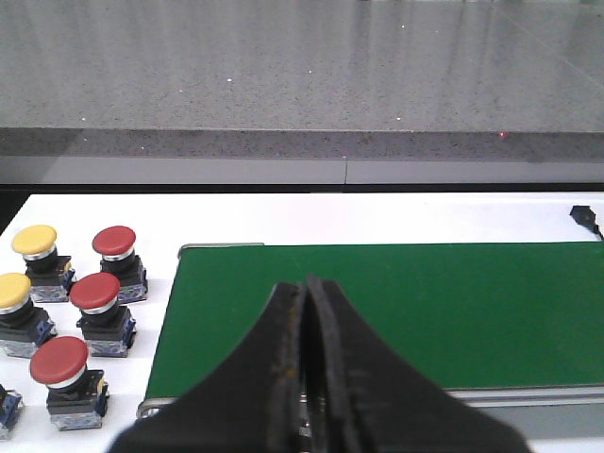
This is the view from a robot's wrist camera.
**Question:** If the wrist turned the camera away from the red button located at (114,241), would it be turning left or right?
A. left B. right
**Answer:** B.

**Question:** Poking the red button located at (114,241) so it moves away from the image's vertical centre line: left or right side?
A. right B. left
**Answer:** A.

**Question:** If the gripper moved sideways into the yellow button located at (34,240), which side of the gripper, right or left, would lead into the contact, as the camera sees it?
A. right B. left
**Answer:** B.

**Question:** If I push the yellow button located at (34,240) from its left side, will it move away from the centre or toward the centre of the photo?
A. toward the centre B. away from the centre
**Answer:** A.

